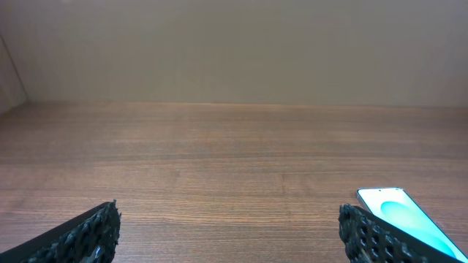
axial distance tip to the phone at (387, 201) ... 0.18 m
side offset the phone at (387, 201) ... 0.21 m right
